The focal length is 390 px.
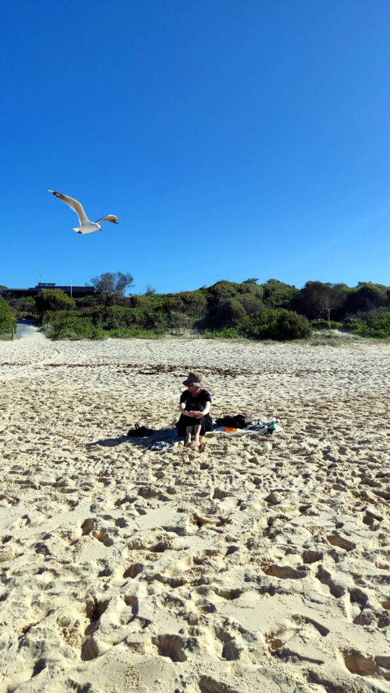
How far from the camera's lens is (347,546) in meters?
2.81

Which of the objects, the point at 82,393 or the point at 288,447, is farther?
the point at 82,393

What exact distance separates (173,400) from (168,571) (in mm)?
5902

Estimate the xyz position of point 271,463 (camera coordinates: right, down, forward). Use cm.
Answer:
(85, 132, 441)

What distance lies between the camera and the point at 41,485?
3943 millimetres

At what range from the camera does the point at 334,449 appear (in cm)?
483

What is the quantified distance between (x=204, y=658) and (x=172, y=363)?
1301 centimetres

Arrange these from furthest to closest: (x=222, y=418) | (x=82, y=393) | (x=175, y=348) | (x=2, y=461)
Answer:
(x=175, y=348) → (x=82, y=393) → (x=222, y=418) → (x=2, y=461)

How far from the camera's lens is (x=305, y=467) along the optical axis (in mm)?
4270

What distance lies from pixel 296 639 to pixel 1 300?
101ft

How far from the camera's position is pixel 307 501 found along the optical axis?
11.5ft

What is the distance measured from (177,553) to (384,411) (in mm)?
5318

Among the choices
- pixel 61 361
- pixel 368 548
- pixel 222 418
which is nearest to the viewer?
pixel 368 548

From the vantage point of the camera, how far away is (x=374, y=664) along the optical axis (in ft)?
5.91

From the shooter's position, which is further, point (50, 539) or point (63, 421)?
point (63, 421)

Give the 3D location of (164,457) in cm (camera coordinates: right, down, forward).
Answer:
(-36, 131, 464)

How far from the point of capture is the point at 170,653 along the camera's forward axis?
75.2 inches

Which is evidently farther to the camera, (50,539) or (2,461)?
(2,461)

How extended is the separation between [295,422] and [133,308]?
26663 millimetres

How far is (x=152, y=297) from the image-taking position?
4238 centimetres

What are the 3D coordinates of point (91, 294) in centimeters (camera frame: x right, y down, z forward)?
(-1499, -757, 5681)

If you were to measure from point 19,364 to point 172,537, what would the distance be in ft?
43.8

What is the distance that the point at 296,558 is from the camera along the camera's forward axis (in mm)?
2670
